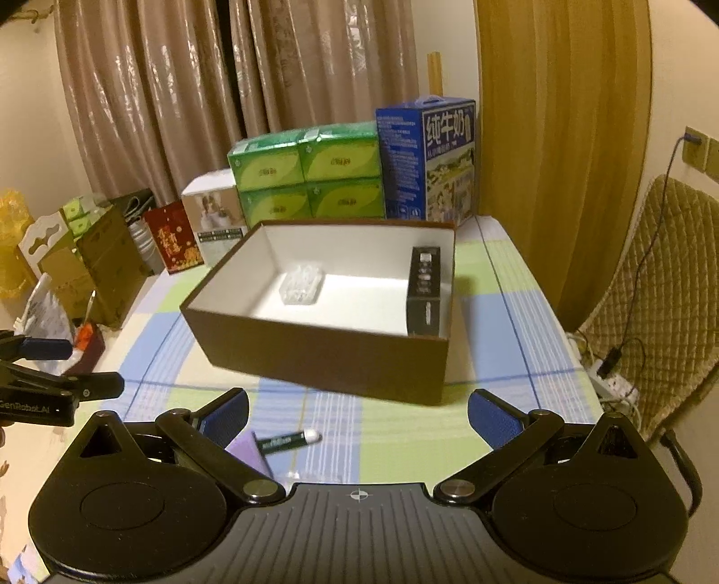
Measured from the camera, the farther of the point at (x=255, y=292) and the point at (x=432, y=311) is the point at (x=255, y=292).
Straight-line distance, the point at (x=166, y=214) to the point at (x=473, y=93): 69.4 cm.
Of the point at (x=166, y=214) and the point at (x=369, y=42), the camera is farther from the point at (x=369, y=42).
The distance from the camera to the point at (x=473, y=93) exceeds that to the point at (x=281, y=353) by 18.9 cm.
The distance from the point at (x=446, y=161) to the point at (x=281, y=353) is 45.7 cm.
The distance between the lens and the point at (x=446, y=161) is 56.8 cm.
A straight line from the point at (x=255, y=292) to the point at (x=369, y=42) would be 81.9 cm long.
